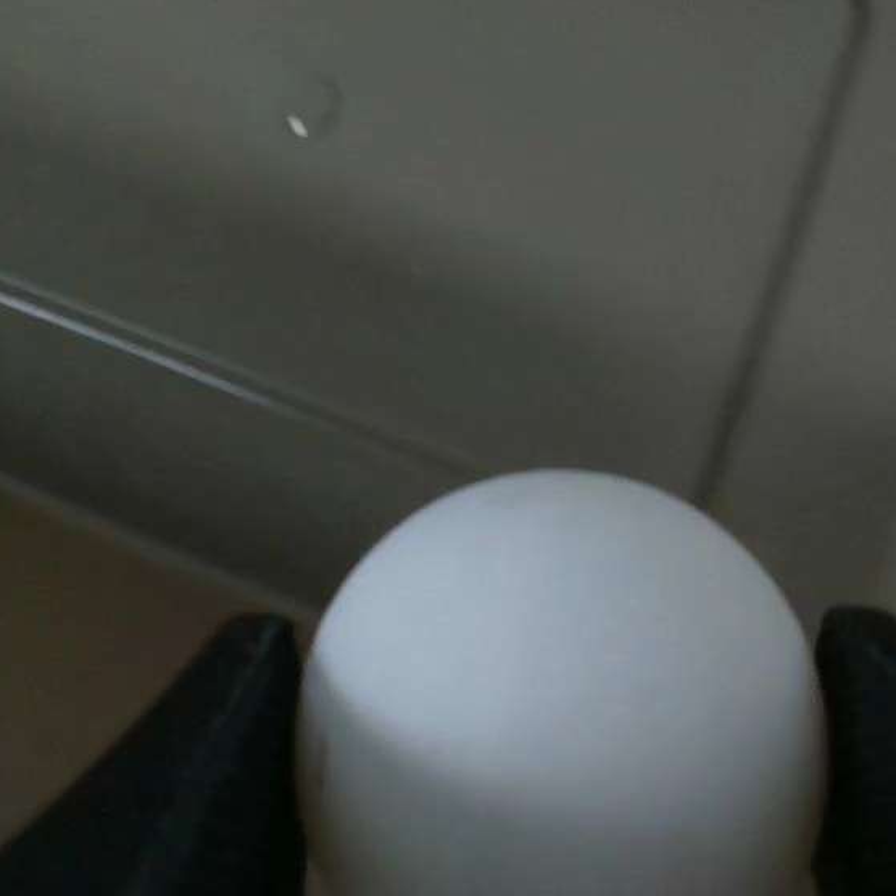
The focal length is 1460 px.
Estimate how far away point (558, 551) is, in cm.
10.1
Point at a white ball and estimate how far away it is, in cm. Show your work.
Location: (558, 724)
Edge pixels: (305, 683), (816, 683)
Size in the image = 816 − 305 = 511 px
True size ≈ 3.6 cm
Distance = focal length × true size / size in the image = 1460 × 3.6 / 511 = 10.3 cm
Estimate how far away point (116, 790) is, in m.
0.09
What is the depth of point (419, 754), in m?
0.10
